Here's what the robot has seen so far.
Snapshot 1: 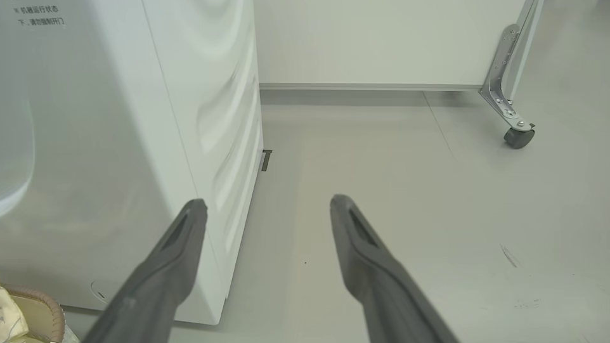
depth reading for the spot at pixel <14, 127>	225 millimetres.
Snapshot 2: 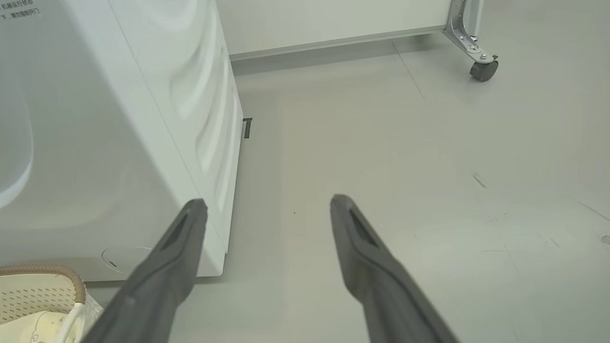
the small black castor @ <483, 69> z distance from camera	801 millimetres.
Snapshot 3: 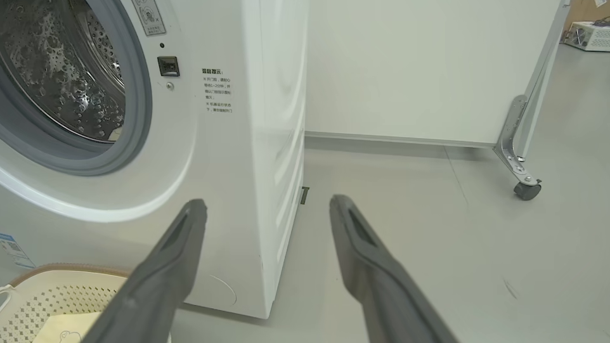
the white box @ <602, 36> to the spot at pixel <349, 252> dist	3040 millimetres.
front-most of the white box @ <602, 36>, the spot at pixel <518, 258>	The spot at pixel <518, 258>.
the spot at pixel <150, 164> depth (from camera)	411 millimetres.
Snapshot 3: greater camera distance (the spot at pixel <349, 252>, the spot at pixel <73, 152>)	The spot at pixel <73, 152>.
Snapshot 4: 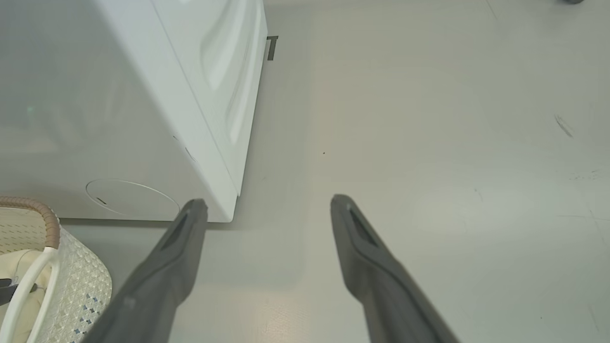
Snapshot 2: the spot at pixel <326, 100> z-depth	820 millimetres.
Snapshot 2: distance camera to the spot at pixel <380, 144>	694 millimetres.
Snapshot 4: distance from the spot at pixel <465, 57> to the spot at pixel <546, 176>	250 millimetres.
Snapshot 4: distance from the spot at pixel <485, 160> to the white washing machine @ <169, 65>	418 millimetres.
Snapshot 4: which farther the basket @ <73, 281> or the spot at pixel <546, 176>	The spot at pixel <546, 176>.
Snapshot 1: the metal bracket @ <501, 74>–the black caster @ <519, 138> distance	192 millimetres.
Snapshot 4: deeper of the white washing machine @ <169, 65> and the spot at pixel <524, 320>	The spot at pixel <524, 320>.
